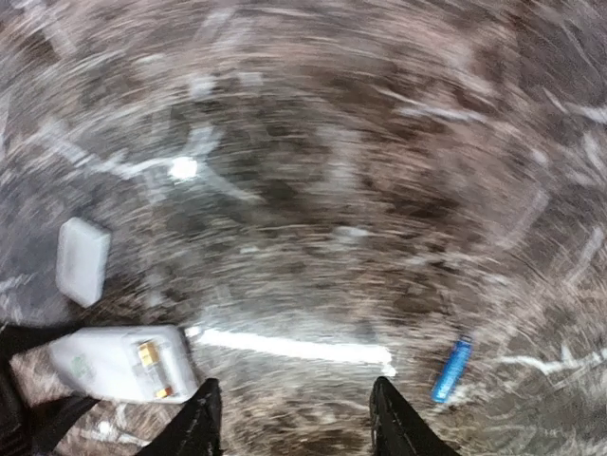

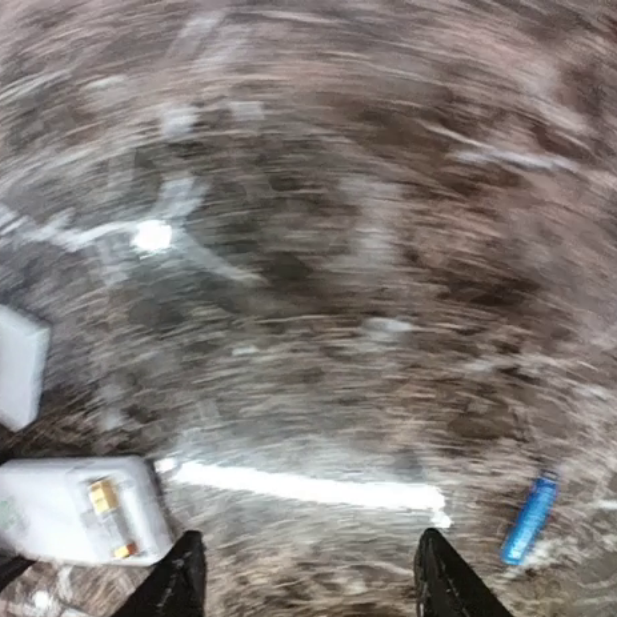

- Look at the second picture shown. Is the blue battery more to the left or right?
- right
